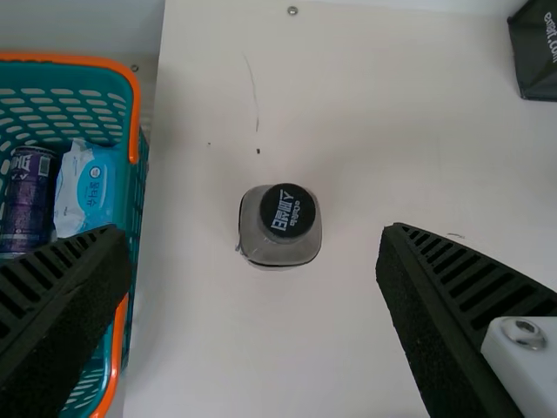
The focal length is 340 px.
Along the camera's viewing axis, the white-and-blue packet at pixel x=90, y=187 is 18.8 inches out.
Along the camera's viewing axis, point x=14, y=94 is 16.0 inches out.
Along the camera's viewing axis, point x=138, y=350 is 13.6 inches out.
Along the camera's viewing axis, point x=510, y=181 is 16.8 inches out.
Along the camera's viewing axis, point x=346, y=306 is 14.7 inches out.
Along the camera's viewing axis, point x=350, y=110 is 17.0 inches out.
